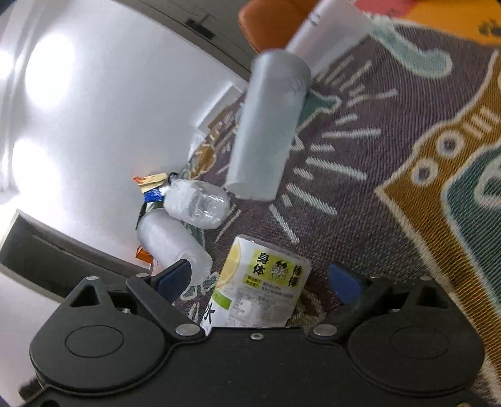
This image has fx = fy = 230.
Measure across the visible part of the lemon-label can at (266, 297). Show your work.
True span ~ 5.5 cm
Edges: (218, 278), (294, 309)
Span in pixels = sqrt((294 - 218)**2 + (309 - 278)**2) = 82 px
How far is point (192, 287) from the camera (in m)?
0.306
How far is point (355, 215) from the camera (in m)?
0.163
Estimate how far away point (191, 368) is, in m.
0.042
